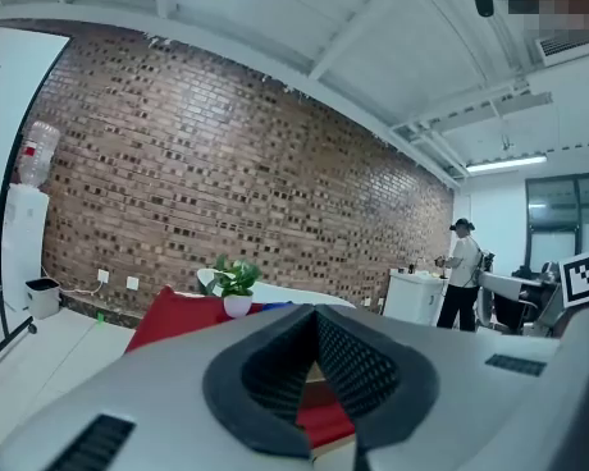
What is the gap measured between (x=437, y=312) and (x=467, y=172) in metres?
2.831

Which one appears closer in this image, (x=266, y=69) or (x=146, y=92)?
(x=146, y=92)

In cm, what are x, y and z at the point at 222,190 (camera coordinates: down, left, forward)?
(-38.3, 63.6, 162.3)

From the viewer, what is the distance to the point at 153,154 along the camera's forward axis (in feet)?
4.438

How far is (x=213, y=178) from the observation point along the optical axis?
1582 millimetres

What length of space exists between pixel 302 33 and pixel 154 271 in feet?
8.938

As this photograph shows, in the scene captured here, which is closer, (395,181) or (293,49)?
(293,49)

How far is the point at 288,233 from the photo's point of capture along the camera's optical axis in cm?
192.1

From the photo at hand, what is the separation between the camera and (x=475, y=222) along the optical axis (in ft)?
10.028

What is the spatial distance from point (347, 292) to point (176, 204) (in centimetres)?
204.9

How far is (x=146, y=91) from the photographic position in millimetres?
1221

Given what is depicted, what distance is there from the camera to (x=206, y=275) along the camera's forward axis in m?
1.335

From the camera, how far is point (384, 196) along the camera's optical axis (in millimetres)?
2443

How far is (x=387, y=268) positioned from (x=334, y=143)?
1834mm

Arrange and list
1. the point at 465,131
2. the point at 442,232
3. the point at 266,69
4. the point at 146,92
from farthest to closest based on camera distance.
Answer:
the point at 442,232 → the point at 465,131 → the point at 266,69 → the point at 146,92

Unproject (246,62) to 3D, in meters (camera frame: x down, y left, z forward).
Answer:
(-1.767, 0.546, 1.522)

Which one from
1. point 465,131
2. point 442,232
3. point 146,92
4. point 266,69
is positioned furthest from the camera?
point 442,232

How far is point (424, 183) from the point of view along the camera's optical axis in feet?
9.456

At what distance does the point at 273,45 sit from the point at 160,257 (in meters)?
2.526

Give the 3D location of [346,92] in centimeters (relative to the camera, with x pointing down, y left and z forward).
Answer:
(-197.5, -70.1, 219.1)

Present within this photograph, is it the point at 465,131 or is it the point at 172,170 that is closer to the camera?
the point at 172,170

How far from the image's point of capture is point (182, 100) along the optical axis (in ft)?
4.488

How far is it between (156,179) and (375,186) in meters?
2.420
